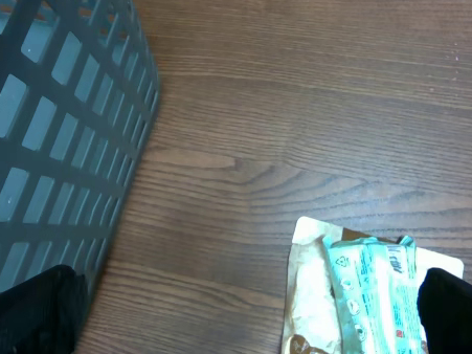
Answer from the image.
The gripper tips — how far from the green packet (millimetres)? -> 224 millimeters.
